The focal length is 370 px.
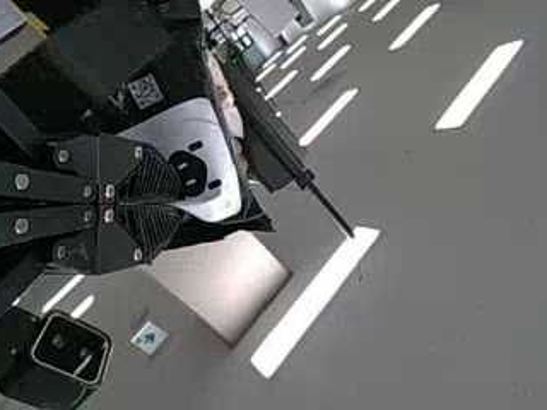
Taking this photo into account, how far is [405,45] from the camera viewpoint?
5.38 metres

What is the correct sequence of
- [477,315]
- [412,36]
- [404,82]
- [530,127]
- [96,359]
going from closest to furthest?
[96,359] < [477,315] < [530,127] < [404,82] < [412,36]

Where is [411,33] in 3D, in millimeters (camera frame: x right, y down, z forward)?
(2159, -2700, 5624)

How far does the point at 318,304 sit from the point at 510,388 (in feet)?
4.12

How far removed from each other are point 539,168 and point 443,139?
0.96 metres

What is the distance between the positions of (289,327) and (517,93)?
252.4cm

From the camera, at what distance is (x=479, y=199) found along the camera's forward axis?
2.24 meters

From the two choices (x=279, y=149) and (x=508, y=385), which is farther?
(x=279, y=149)

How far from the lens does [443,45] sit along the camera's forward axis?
447.0 centimetres

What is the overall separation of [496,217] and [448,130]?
4.019 feet

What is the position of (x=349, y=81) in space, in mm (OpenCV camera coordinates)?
(1194, -1941, 5701)

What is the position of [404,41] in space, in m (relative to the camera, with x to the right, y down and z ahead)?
(2.017, -2.521, 5.537)

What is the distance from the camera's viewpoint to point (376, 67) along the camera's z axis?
539.9cm

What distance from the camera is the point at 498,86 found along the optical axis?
3033 millimetres

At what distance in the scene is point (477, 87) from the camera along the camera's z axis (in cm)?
321.7

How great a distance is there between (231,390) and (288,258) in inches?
44.43

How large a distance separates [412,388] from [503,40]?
11.887ft

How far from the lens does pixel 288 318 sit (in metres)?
2.58

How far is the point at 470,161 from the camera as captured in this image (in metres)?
2.56

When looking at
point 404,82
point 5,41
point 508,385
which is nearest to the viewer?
point 508,385

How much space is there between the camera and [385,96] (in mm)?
4443

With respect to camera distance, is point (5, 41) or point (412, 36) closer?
point (5, 41)

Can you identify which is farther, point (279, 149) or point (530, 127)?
point (530, 127)
